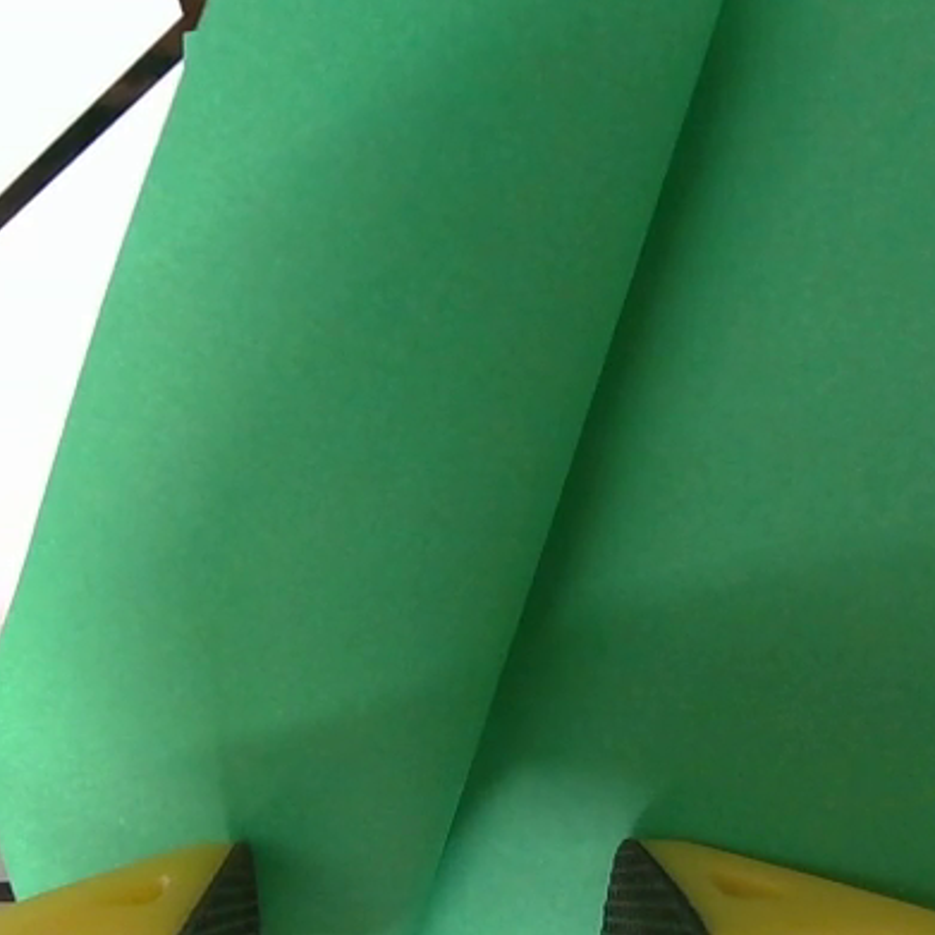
Question: For the next grasp on the green sheet at (833, 630), shift left or shift right? Use a full sentence.
Answer: Compared with the jaws, the green sheet at (833, 630) is off to the right.

Question: Seen from my wrist camera, is the green sheet at (833, 630) above or below my line, and how far? I need it in centimeters. Use a full sentence.
Answer: The up/down offset of the green sheet at (833, 630) from the tool axis, in the gripper's own frame, is 3.2 cm up.

